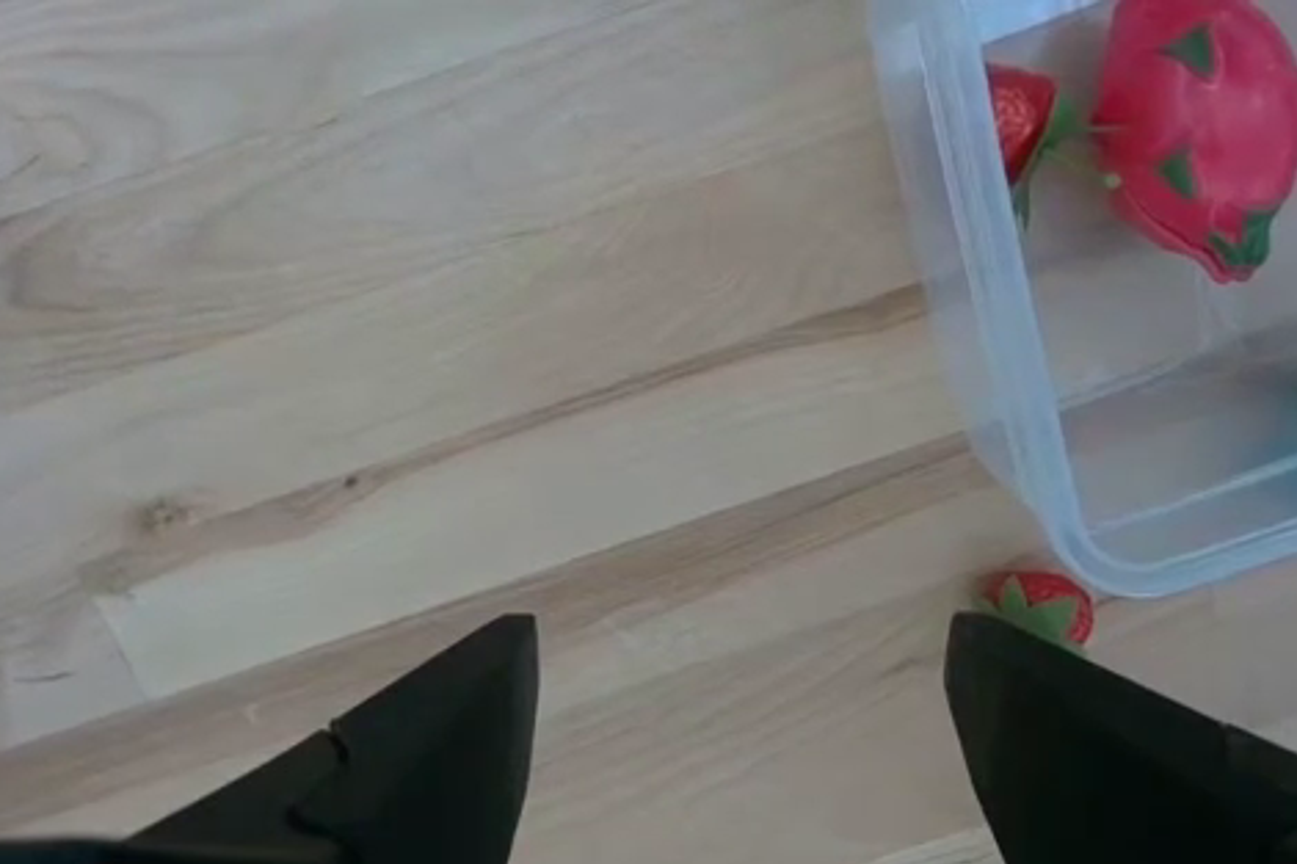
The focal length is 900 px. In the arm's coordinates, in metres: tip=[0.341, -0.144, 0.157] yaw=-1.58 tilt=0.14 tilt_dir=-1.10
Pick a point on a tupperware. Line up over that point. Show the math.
Tupperware: pixel (1036, 473)
Where the gripper would land: (637, 418)
Error right in the image ~ 0.125 m
Error up in the image ~ -0.021 m
Image right, in the arm's axes = (cos(yaw), sin(yaw)) = (cos(-1.58), sin(-1.58)) = (-0.009, -1.000)
Image up, in the arm's axes = (-sin(yaw), cos(yaw)) = (1.000, -0.009)
Move = error right * image right + error up * image up = 0.125 * (-0.009, -1.000) + (-0.021) * (1.000, -0.009) = (-0.022, -0.125) m
Goal = tip + move = (0.341, -0.144) + (-0.022, -0.125) = (0.319, -0.269) m
Length of the move = sqrt((-0.022)**2 + (-0.125)**2) = 0.127 m
Already lined up (within 0.02 m)? 0.127 >= 0.02, so no
